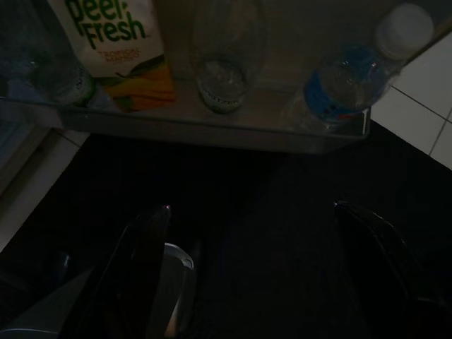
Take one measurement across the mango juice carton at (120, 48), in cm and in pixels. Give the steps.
Actual span: about 6.6 cm
Edge pixels: (79, 59), (160, 39)
Span in the image = sqrt((160 - 79)^2 + (59 - 39)^2) = 83 px
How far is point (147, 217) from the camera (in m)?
0.090
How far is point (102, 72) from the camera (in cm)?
23.6
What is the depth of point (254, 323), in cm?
57.3
